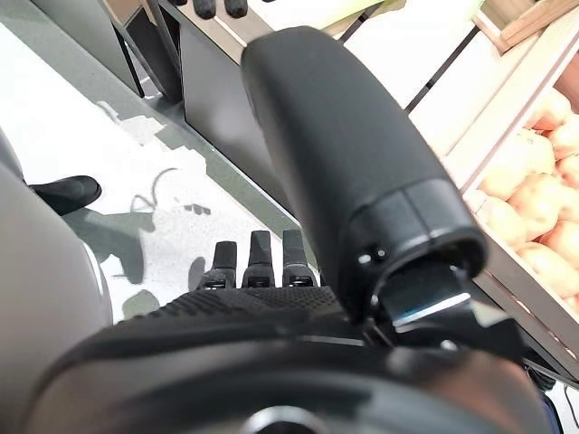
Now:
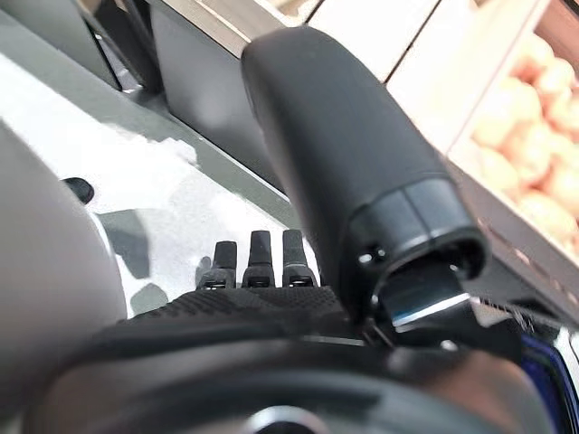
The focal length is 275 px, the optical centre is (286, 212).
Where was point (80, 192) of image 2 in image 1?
[86, 190]
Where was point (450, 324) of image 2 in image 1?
on the gripper
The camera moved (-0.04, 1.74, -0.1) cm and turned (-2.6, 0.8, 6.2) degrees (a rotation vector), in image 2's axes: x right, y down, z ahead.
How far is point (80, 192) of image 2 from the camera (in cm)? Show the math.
In image 1: (86, 190)
Lens distortion: small
With the camera's turn undone = (86, 190) rotated by (2.6, -0.8, -6.2) degrees = (78, 199)
Disparity in y = 199 - 192 = 7 px, too small to triangulate
Depth ≈ 59.4 cm
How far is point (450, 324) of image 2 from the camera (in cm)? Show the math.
In image 1: it moves with the camera, so can't triangulate
Depth ≈ 5.7 cm
